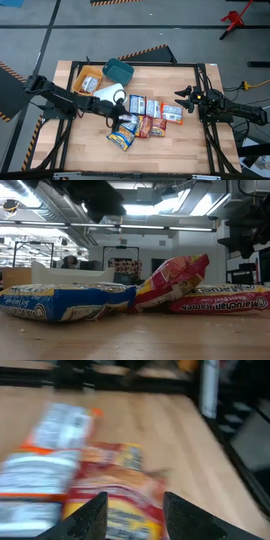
How far am I from the red packet at (x=121, y=490), measured at the fingertips? Measure in cm.
12.8 cm
